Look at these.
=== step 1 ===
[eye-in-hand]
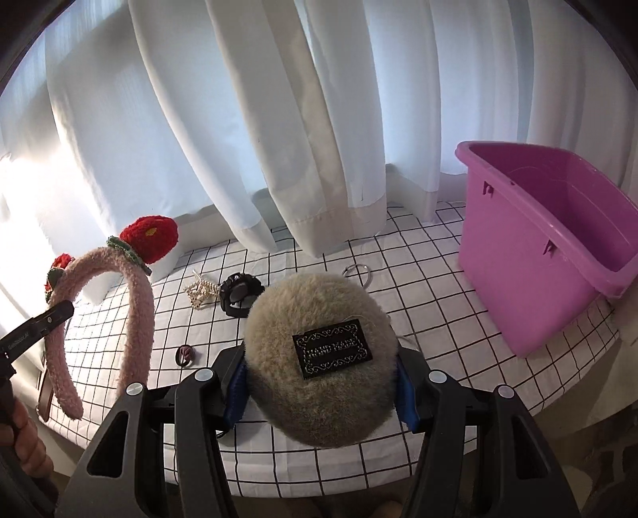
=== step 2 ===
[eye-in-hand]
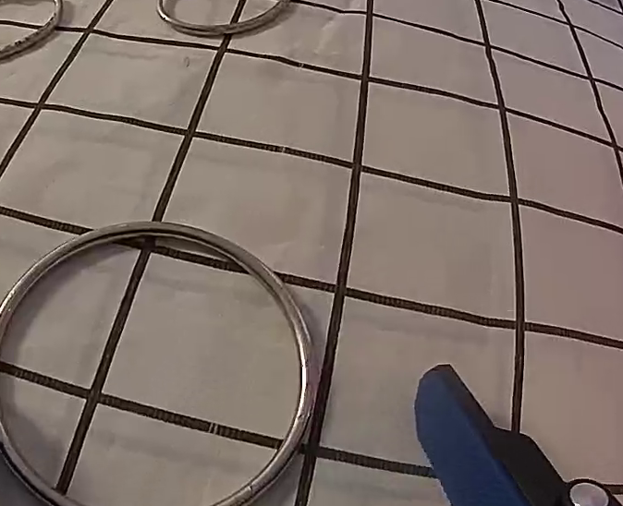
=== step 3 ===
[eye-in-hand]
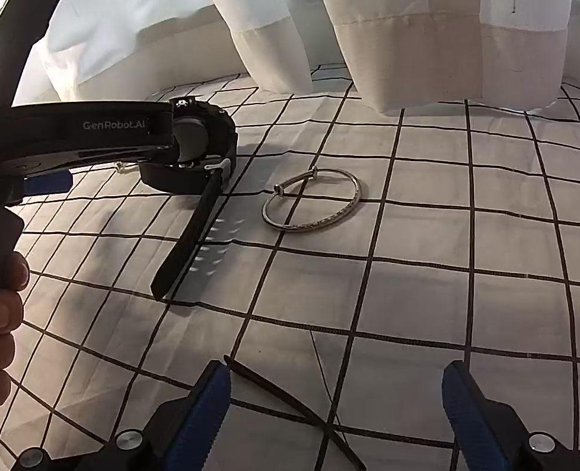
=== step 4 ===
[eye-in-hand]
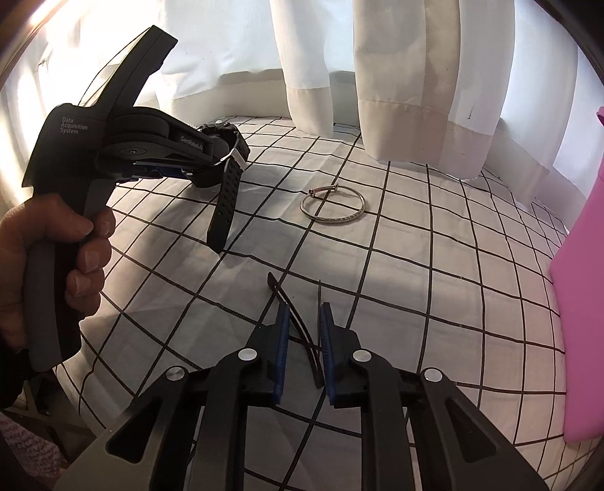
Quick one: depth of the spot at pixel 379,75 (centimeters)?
~17.6 centimetres
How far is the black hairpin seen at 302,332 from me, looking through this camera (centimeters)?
~11.9 centimetres
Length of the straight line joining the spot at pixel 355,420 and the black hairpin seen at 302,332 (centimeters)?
~5.4 centimetres
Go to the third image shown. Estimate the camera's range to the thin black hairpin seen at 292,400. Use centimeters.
~12.2 centimetres
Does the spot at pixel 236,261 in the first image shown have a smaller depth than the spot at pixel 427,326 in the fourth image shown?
No
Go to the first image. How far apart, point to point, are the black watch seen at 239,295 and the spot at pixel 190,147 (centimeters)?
~23.2 centimetres
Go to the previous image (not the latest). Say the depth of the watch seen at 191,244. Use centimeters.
~18.9 centimetres
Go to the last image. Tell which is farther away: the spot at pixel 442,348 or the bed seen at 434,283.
The bed seen at 434,283
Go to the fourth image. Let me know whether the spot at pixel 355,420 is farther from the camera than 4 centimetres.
Yes
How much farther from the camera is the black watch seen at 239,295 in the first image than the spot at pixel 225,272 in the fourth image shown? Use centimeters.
21.3 centimetres
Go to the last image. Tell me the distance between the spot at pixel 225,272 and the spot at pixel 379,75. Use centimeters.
~23.8 centimetres
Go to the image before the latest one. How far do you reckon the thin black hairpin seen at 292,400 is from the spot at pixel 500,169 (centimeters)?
~17.1 centimetres
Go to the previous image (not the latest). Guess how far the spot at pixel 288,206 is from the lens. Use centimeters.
~19.9 centimetres
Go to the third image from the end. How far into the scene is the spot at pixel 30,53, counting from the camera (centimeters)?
~16.7 centimetres
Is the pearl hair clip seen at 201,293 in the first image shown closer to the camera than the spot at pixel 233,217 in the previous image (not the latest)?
No
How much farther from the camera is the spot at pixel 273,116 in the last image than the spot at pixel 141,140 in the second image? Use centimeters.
19.6 centimetres
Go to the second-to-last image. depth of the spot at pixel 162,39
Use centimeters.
~38.0 centimetres
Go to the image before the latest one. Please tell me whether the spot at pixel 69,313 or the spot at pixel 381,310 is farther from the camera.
The spot at pixel 69,313
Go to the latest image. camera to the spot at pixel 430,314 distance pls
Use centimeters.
~12.3 centimetres
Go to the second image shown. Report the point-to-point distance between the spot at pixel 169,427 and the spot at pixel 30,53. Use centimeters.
~13.5 centimetres
